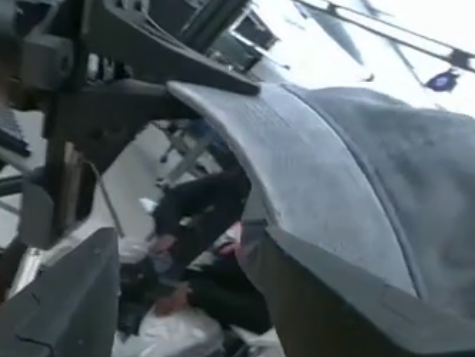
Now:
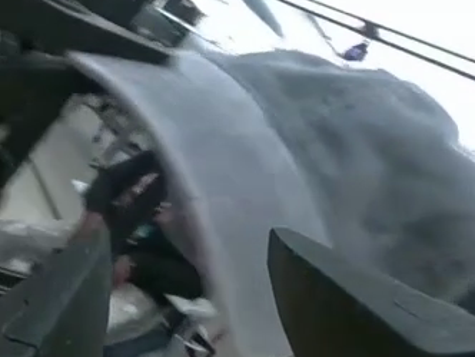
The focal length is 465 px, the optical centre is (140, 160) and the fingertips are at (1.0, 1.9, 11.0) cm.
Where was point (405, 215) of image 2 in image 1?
out of view
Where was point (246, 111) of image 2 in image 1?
[327, 141]
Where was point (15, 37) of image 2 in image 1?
[111, 64]
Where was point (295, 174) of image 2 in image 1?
[375, 204]
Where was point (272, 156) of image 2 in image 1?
[352, 186]
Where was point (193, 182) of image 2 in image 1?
[277, 207]
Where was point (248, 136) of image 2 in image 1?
[329, 166]
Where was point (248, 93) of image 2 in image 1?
[328, 125]
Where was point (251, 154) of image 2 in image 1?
[331, 182]
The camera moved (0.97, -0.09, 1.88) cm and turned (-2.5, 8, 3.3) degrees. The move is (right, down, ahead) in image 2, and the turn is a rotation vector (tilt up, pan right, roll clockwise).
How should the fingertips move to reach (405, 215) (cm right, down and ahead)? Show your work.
Same point in image 1: out of view, so can't triangulate
Depth ~ 18.8 cm
Right of the camera = (x - centre x) * depth / focal length = (405 - 140) * 18.8 / 465 = 10.7 cm
Down from the camera = (y - centre y) * depth / focal length = (215 - 160) * 18.8 / 465 = 2.2 cm
Offset = (right, down, depth) - fingertips = (10.7, 2.2, 18.8) - (1.0, 1.9, 11.0) = (9.7, 0.3, 7.8) cm
Between the fingers? no
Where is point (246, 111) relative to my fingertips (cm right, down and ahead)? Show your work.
Same point in image 1: (327, 141)
Lens distortion: small, but there's too little parallax to triangulate reliably
Depth ~ 18.7 cm
Right of the camera = (x - centre x) * depth / focal length = (246 - 140) * 18.7 / 465 = 4.3 cm
Down from the camera = (y - centre y) * depth / focal length = (111 - 160) * 18.7 / 465 = -2.0 cm
Offset = (right, down, depth) - fingertips = (4.3, -2.0, 18.7) - (1.0, 1.9, 11.0) = (3.3, -3.9, 7.7) cm
Between the fingers? no
